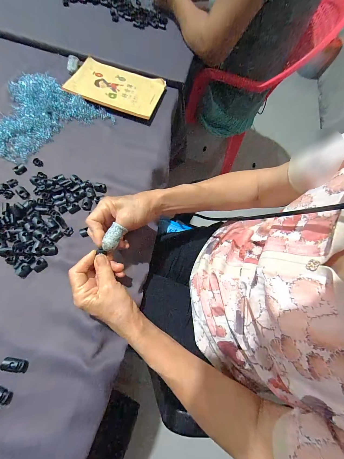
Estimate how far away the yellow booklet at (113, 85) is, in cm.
47.1
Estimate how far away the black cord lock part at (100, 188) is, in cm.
37.2
